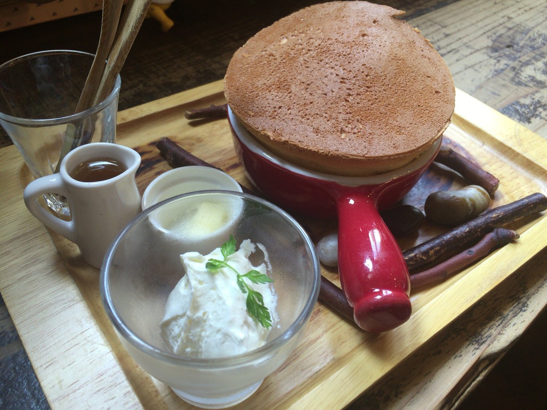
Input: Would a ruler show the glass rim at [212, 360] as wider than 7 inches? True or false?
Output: False.
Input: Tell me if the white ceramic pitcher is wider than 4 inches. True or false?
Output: False.
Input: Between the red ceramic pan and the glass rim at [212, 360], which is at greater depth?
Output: red ceramic pan
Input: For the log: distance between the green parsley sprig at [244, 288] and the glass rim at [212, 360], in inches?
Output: 1.9
